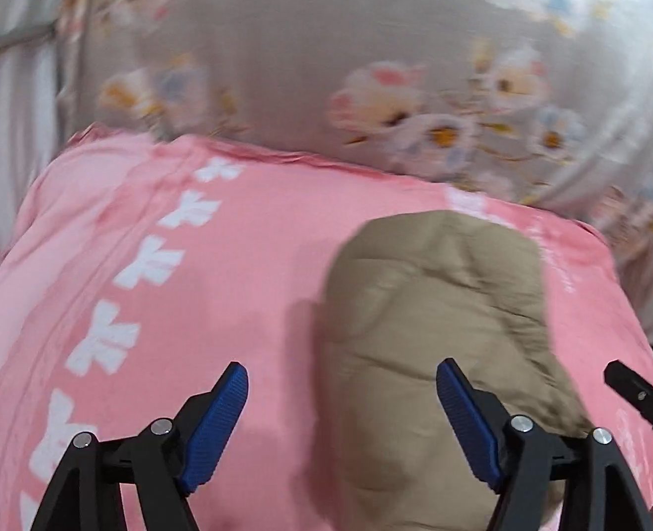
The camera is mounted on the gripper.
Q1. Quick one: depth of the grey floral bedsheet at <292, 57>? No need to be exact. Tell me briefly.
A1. 475 mm.

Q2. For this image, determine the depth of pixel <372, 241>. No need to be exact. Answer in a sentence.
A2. Pixel <372, 241> sits about 300 mm away.

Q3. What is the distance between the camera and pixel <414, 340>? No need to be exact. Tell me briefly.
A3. Maybe 224 mm.

